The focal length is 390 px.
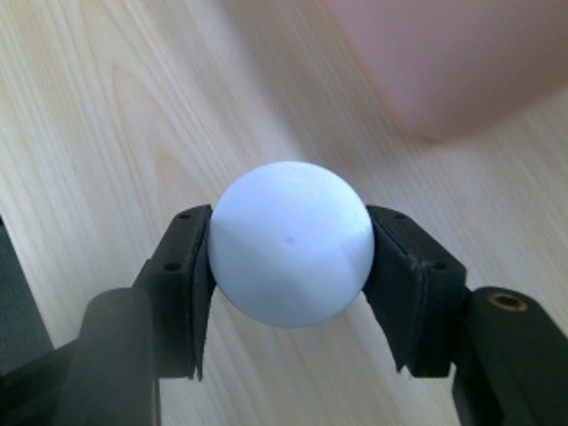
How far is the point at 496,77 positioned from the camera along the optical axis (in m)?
0.153

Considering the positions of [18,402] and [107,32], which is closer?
[18,402]

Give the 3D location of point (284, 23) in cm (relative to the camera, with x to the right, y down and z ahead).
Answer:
(0.0, -7.7, 15.6)

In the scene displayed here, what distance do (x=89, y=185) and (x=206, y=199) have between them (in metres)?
0.049

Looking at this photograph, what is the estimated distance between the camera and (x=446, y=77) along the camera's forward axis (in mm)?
153

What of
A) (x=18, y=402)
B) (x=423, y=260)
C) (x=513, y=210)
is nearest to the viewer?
(x=18, y=402)

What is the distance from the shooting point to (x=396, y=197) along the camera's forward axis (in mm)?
150

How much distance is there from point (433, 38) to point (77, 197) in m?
0.155

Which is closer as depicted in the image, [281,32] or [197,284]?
[197,284]

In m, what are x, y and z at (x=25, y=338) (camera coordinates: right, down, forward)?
(-0.151, 0.073, 0.212)

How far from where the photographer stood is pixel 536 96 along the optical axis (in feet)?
0.499

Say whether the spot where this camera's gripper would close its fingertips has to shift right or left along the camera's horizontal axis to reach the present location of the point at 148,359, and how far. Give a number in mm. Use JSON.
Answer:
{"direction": "left", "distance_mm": 19}

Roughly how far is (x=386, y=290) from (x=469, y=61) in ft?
0.364

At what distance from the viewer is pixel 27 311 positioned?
0.711 feet

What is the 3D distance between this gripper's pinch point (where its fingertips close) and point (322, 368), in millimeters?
62

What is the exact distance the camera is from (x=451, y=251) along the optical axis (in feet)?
0.484

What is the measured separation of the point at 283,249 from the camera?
8.4cm

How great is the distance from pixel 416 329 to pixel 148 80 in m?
0.136

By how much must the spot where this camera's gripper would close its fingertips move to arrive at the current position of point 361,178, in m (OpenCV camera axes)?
(0.030, -0.020, 0.038)

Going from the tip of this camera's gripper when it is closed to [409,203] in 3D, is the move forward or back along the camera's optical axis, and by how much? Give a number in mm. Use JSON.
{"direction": "forward", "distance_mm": 37}

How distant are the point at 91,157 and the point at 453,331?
142 mm

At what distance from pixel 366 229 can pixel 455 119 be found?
8.7 centimetres

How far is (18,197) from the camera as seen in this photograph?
0.150 m

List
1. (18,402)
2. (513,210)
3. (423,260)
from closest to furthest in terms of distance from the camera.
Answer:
(18,402) → (423,260) → (513,210)

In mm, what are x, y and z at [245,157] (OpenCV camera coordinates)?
(-15, -22, 151)

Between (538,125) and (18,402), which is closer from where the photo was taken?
(18,402)

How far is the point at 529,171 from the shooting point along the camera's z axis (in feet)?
0.491
